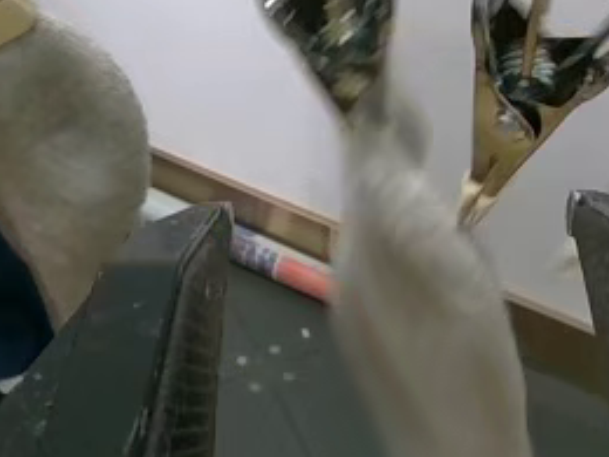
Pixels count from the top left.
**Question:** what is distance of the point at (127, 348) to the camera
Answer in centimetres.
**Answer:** 7 cm.

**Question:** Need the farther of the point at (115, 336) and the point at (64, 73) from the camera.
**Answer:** The point at (64, 73).

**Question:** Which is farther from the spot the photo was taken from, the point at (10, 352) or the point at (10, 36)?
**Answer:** The point at (10, 352).

